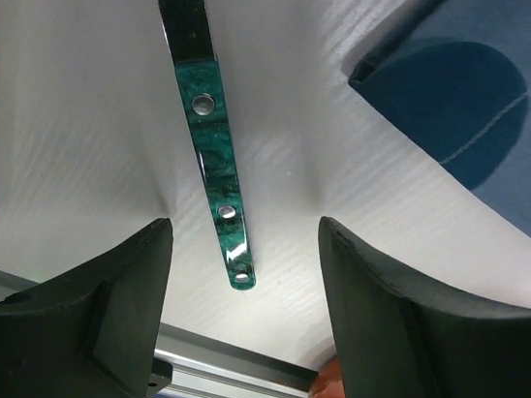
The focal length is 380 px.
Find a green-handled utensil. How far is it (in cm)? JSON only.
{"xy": [212, 153], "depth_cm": 12.1}
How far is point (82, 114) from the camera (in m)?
0.121
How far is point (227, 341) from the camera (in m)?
0.228
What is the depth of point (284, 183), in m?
0.143
